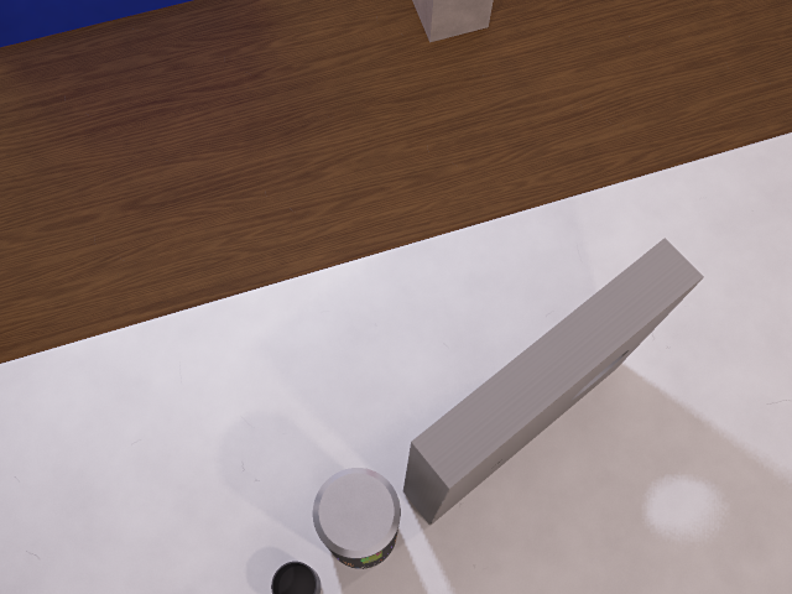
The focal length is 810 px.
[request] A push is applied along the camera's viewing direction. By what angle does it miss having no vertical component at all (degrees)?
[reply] 69°.
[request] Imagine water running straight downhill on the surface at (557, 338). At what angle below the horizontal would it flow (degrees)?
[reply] 0°.
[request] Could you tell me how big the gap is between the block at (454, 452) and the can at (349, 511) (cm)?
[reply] 1.6 centimeters.
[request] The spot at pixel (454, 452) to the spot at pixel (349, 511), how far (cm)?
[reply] 8.7 centimeters.
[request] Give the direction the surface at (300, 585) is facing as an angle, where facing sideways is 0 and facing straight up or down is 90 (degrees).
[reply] 90°.
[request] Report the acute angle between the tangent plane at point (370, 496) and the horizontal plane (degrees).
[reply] 0°.
